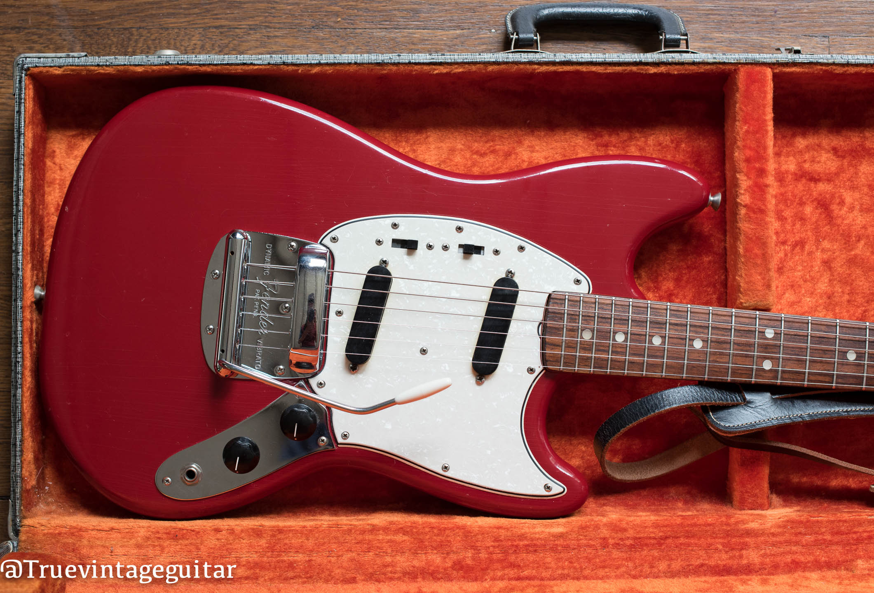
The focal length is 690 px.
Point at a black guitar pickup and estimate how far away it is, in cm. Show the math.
Pixel: (495, 326)
Endpoints: (481, 374), (509, 278)
Span in pixels = sqrt((509 - 481)**2 + (374 - 278)**2) = 100 px
True span ~ 7.1 cm
Depth = focal length * true span / span in pixels = 690 * 7.1 / 100 = 49.0 cm
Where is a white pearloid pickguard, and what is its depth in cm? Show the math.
Pixel: (449, 346)
Endpoints: (407, 215), (481, 487)
Span in pixels = sqrt((481 - 407)**2 + (487 - 215)**2) = 282 px
True span ~ 19.9 cm
Depth = focal length * true span / span in pixels = 690 * 19.9 / 282 = 48.7 cm
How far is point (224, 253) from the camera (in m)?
0.48
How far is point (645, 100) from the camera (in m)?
0.56
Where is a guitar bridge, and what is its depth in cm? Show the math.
Pixel: (265, 304)
Endpoints: (265, 234), (265, 374)
Span in pixels = 374 - 234 = 140 px
True span ~ 9.6 cm
Depth = focal length * true span / span in pixels = 690 * 9.6 / 140 = 47.3 cm
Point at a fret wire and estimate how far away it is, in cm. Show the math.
Pixel: (808, 353)
Endpoints: (806, 386), (809, 318)
Span in pixels = sqrt((809 - 806)**2 + (386 - 318)**2) = 68 px
True span ~ 4.9 cm
Depth = focal length * true span / span in pixels = 690 * 4.9 / 68 = 49.7 cm
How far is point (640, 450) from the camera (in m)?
0.56
